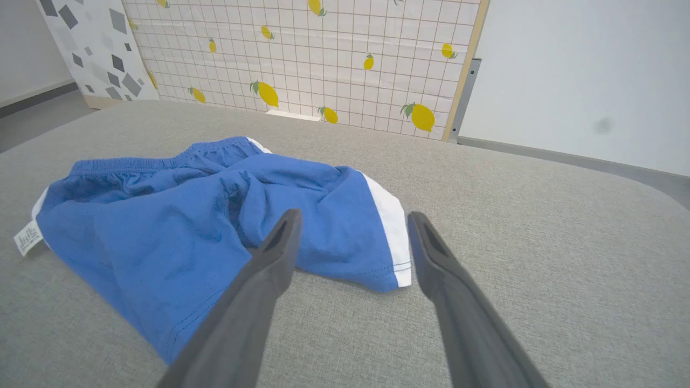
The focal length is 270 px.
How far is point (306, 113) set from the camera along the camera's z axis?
1.03m

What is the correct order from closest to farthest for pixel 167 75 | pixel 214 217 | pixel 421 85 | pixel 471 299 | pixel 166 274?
pixel 471 299, pixel 166 274, pixel 214 217, pixel 421 85, pixel 167 75

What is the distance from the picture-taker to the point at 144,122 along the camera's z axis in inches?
17.87

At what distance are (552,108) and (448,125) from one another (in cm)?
40.9

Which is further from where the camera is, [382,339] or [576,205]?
[576,205]

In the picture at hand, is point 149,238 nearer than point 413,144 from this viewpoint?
Yes

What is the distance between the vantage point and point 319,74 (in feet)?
3.05

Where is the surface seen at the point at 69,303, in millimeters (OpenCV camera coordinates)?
(-236, 93, 214)

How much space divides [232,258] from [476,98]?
106.4cm

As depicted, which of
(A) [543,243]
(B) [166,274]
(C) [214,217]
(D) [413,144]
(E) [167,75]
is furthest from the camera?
(E) [167,75]

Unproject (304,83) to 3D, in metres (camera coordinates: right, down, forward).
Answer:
(-0.154, -0.402, 0.965)

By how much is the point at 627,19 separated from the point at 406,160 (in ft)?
3.16

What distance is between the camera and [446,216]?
0.29 m

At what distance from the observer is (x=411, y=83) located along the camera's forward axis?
0.86 meters

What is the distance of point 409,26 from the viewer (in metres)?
0.77

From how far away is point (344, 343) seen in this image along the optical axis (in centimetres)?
19.7

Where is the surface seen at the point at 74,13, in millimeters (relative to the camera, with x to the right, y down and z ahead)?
(-1147, -759, 1035)

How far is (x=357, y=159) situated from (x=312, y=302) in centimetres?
21.4

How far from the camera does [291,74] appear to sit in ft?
3.13

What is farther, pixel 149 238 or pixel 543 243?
pixel 543 243

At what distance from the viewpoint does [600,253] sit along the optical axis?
0.874ft

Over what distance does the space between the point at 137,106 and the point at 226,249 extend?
1.643 feet

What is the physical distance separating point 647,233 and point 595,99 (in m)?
0.87
